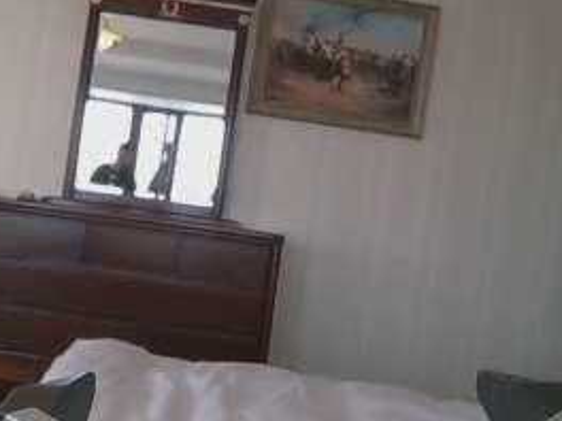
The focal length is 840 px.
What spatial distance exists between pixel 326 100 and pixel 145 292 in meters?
1.206

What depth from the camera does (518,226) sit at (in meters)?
3.834

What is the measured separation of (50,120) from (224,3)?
90.9 centimetres

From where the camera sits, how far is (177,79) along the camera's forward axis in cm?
362.5

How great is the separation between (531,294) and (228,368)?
250.9cm

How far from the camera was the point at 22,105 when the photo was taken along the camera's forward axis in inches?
140.75

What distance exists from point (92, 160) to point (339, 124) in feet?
3.579

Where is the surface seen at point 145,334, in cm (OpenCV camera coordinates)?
(-51.3, 47.0, 317.3)

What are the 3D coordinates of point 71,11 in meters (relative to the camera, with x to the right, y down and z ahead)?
(-0.913, -0.868, 3.602)

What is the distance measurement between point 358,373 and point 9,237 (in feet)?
5.321

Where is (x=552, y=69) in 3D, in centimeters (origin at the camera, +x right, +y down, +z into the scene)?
(122.9, -64.5, 385.7)

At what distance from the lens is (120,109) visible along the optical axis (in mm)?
3596

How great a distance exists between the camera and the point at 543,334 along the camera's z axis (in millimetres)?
3840

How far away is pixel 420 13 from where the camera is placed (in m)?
3.779

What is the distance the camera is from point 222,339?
3.209 meters

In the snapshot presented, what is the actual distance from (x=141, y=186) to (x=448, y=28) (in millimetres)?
1541

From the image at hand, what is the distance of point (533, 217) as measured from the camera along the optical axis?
3842 millimetres

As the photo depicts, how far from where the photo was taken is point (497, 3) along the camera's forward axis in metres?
3.830
